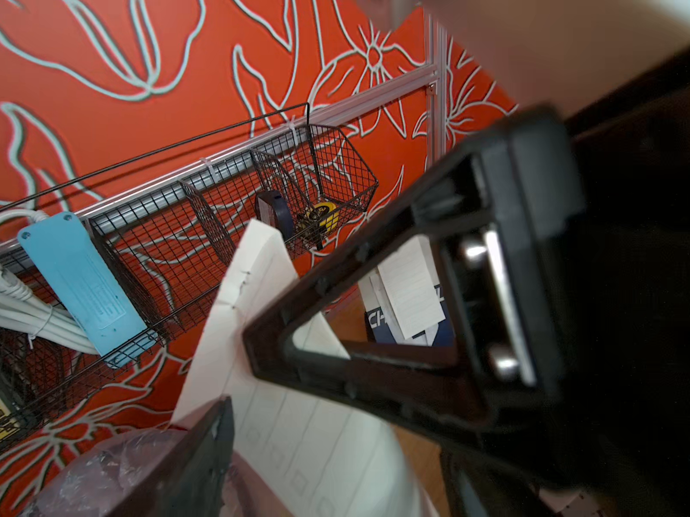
How much further away from here is pixel (248, 142) than pixel (211, 473)? No need to be exact. Write numbers in words. thirty-six centimetres
How much further away from here is pixel (89, 469) than pixel (320, 430)? No need to be exact. Write numbers in words. fifteen centimetres
How much further away from here is pixel (234, 358) than pixel (520, 484)? No need to be exact. Write numbers in words. three centimetres
Judging from the image, how far is pixel (234, 358) from pixel (248, 142)? No need to be exact. Write numbers in words. forty-one centimetres
